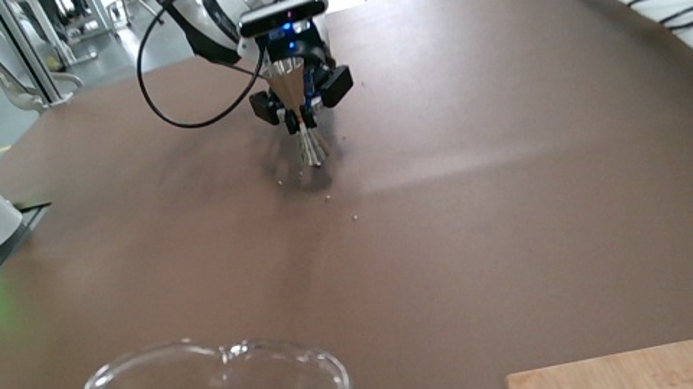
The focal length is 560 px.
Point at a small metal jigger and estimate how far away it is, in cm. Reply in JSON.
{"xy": [285, 74], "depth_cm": 69.8}
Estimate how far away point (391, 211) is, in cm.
60.3
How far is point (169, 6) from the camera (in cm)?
81.1
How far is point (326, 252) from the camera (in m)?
0.581
